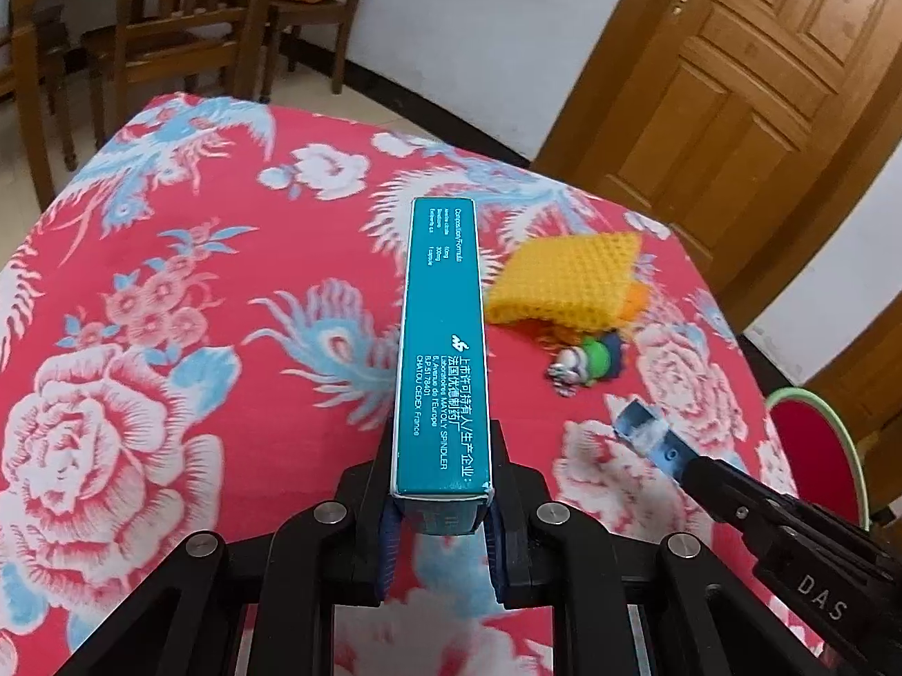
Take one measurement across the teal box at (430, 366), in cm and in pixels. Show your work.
Real size ≈ 1.9 cm
Opposite edges: (398, 366), (485, 366)
Size in pixels = 485 − 398 = 87 px
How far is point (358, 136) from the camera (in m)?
0.333
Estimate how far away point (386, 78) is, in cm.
159.6
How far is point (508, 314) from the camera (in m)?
0.234
